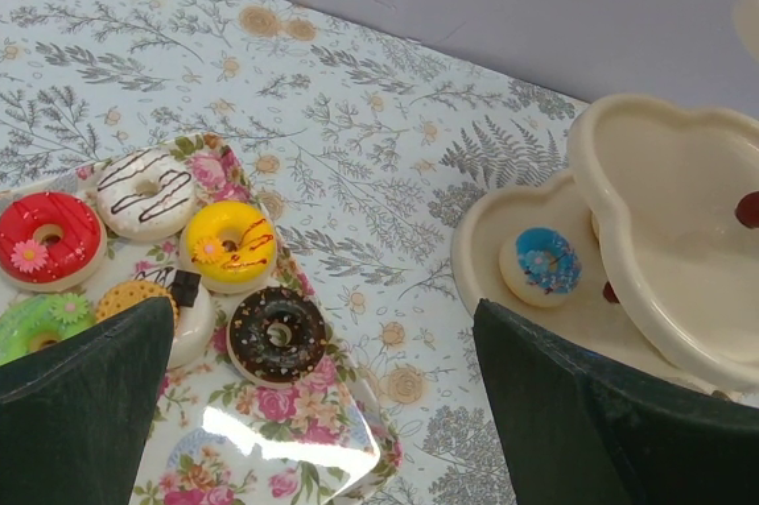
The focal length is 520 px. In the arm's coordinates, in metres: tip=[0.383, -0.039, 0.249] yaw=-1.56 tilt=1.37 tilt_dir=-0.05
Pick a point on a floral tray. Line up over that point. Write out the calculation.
Floral tray: pixel (252, 468)
Going straight down, the gripper lands at: (233, 428)
Offset right in the image ≈ 0.015 m
Offset up in the image ≈ -0.024 m
Image right, in the arm's axes = (cos(yaw), sin(yaw)) = (cos(-1.56), sin(-1.56)) = (0.011, -1.000)
Image up, in the arm's axes = (-sin(yaw), cos(yaw)) = (1.000, 0.011)
Move = offset right * image right + offset up * image up = 0.015 * (0.011, -1.000) + (-0.024) * (1.000, 0.011) = (-0.024, -0.015) m
Target = tip + move = (0.383, -0.039) + (-0.024, -0.015) = (0.359, -0.054) m
Length of the move = sqrt((-0.024)^2 + (-0.015)^2) = 0.028 m
Lined up already (within 0.02 m)? 0.028 >= 0.02, so no
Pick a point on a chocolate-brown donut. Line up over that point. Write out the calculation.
Chocolate-brown donut: pixel (269, 364)
Going straight down, the gripper lands at: (233, 428)
Offset right in the image ≈ 0.017 m
Offset up in the image ≈ 0.036 m
Image right, in the arm's axes = (cos(yaw), sin(yaw)) = (cos(-1.56), sin(-1.56)) = (0.011, -1.000)
Image up, in the arm's axes = (-sin(yaw), cos(yaw)) = (1.000, 0.011)
Move = offset right * image right + offset up * image up = 0.017 * (0.011, -1.000) + 0.036 * (1.000, 0.011) = (0.036, -0.017) m
Target = tip + move = (0.383, -0.039) + (0.036, -0.017) = (0.419, -0.056) m
Length of the move = sqrt(0.036^2 + (-0.017)^2) = 0.040 m
Lined up already (within 0.02 m)? 0.040 >= 0.02, so no
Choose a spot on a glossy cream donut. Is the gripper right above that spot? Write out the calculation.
Glossy cream donut: pixel (147, 189)
Going straight down, the gripper lands at: (233, 428)
Offset right in the image ≈ -0.077 m
Offset up in the image ≈ 0.152 m
Image right, in the arm's axes = (cos(yaw), sin(yaw)) = (cos(-1.56), sin(-1.56)) = (0.011, -1.000)
Image up, in the arm's axes = (-sin(yaw), cos(yaw)) = (1.000, 0.011)
Move = offset right * image right + offset up * image up = -0.077 * (0.011, -1.000) + 0.152 * (1.000, 0.011) = (0.151, 0.079) m
Target = tip + move = (0.383, -0.039) + (0.151, 0.079) = (0.534, 0.040) m
Length of the move = sqrt(0.151^2 + 0.079^2) = 0.170 m
Lined up (within 0.02 m)? 0.170 >= 0.02, so no
